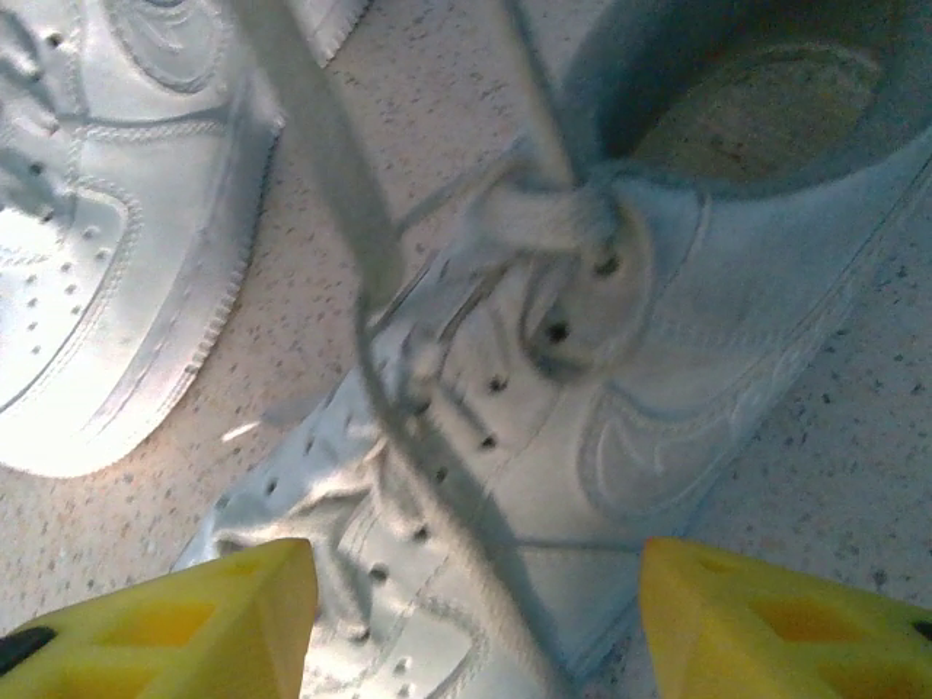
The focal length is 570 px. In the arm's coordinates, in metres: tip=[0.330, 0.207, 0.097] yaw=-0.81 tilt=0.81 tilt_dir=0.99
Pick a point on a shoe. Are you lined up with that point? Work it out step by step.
Shoe: pixel (545, 407)
Where the gripper would land if lowered vertically: (505, 562)
Gap right in the image ≈ 0.012 m
Gap up in the image ≈ 0.027 m
Image right, in the arm's axes = (cos(yaw), sin(yaw)) = (cos(-0.81), sin(-0.81)) = (0.689, -0.724)
Image up, in the arm's axes = (-sin(yaw), cos(yaw)) = (0.724, 0.689)
Move = gap right × image right + gap up × image up = 0.012 × (0.689, -0.724) + 0.027 × (0.724, 0.689) = (0.028, 0.010) m
New position = tip + move = (0.330, 0.207) + (0.028, 0.010) = (0.358, 0.217) m
Length of the move = √(0.028² + 0.010²) = 0.030 m
Lined up (within 0.02 m)? 0.030 ≥ 0.02, so no
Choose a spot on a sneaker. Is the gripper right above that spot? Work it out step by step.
Sneaker: pixel (140, 123)
Where the gripper would land if lowered vertically: (505, 562)
Gap right in the image ≈ -0.116 m
Gap up in the image ≈ 0.134 m
Image right, in the arm's axes = (cos(yaw), sin(yaw)) = (cos(-0.81), sin(-0.81)) = (0.689, -0.724)
Image up, in the arm's axes = (-sin(yaw), cos(yaw)) = (0.724, 0.689)
Move = gap right × image right + gap up × image up = -0.116 × (0.689, -0.724) + 0.134 × (0.724, 0.689) = (0.017, 0.176) m
New position = tip + move = (0.330, 0.207) + (0.017, 0.176) = (0.347, 0.383) m
Length of the move = √(0.017² + 0.176²) = 0.177 m
Lined up (within 0.02 m)? 0.177 ≥ 0.02, so no
